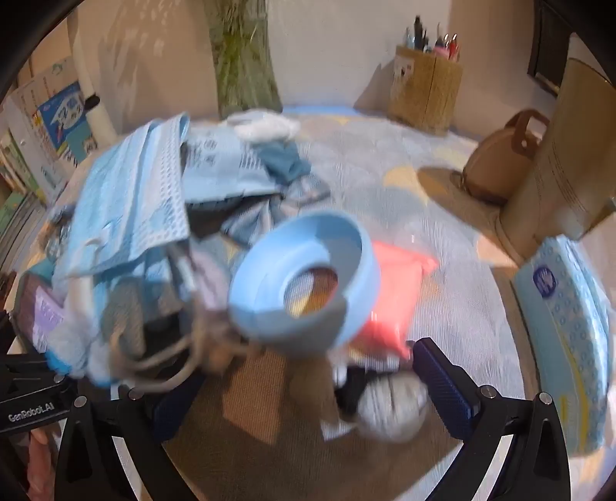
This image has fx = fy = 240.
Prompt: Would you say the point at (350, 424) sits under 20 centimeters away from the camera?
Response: yes

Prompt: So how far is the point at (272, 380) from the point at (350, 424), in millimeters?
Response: 34 millimeters

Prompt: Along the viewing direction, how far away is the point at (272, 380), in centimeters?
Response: 8.5 centimeters

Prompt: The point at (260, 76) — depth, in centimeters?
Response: 20.3 centimeters

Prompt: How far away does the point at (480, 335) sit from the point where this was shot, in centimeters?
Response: 8.9 centimeters

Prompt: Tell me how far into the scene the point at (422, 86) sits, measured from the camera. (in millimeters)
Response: 196 millimeters

